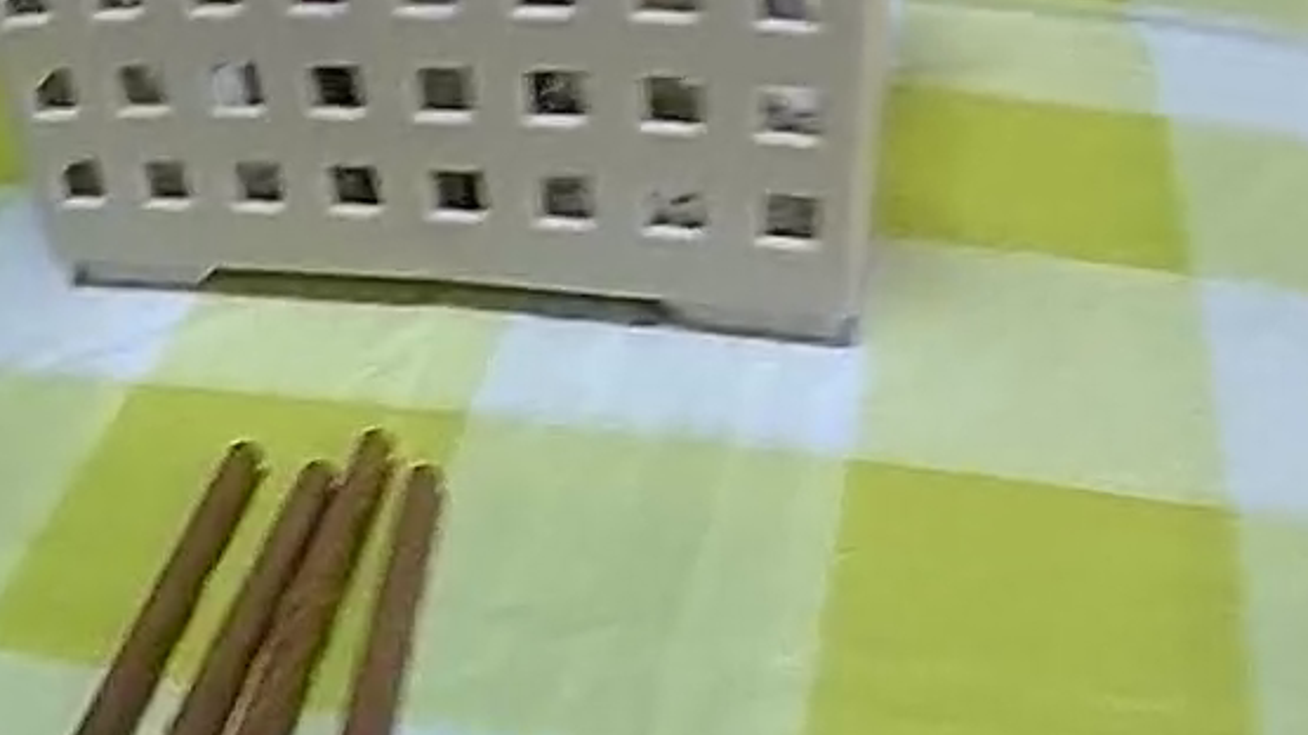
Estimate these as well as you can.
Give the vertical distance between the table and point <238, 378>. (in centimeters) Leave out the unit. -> 0.0
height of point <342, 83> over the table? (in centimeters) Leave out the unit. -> 4.0
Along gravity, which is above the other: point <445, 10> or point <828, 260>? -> point <445, 10>
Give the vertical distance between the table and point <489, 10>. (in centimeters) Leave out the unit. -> 5.6
